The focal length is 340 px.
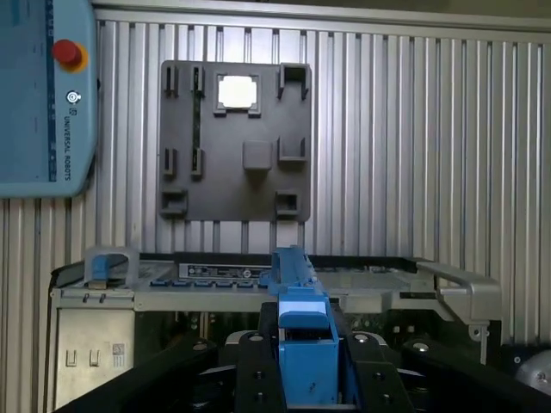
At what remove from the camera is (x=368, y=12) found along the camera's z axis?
1.590ft

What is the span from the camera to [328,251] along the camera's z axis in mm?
480

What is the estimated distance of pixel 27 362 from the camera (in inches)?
18.04

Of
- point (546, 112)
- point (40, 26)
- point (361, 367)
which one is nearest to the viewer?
point (361, 367)

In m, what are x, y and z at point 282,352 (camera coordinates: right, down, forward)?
(0.003, 0.047, 0.111)

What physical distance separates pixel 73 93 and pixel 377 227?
43.6 cm

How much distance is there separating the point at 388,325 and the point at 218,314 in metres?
0.233

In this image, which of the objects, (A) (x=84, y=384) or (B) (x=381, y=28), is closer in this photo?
(A) (x=84, y=384)

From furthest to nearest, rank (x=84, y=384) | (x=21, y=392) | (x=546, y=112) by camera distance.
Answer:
1. (x=546, y=112)
2. (x=21, y=392)
3. (x=84, y=384)

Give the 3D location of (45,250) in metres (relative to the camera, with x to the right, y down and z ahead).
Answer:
(-0.312, 0.055, 0.455)

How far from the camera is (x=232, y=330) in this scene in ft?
1.480

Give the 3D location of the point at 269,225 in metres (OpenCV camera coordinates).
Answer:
(-0.007, 0.022, 0.475)

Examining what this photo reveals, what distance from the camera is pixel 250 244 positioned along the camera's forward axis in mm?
472

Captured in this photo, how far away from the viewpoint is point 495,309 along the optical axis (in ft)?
1.047

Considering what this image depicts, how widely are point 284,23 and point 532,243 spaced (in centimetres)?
48.6

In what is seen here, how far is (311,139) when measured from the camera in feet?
1.571

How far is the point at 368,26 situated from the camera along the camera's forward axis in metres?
0.485

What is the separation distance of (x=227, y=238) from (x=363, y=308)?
0.223 metres

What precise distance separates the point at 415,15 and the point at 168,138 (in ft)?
1.307

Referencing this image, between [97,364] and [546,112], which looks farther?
[546,112]

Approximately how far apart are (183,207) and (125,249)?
128mm

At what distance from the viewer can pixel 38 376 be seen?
18.07 inches

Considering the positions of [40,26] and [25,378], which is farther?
[25,378]
